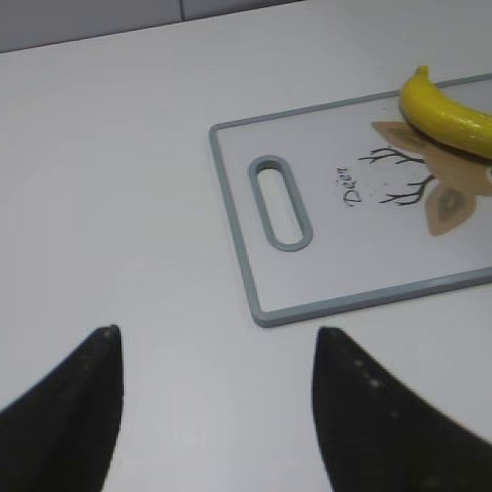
1. What is the depth gap between the gripper fingertips and the board near 368,297, along the approach direction only?
24.2 cm
2. Tell me which way, left or right, the TCP should go for the board near 368,297.
right
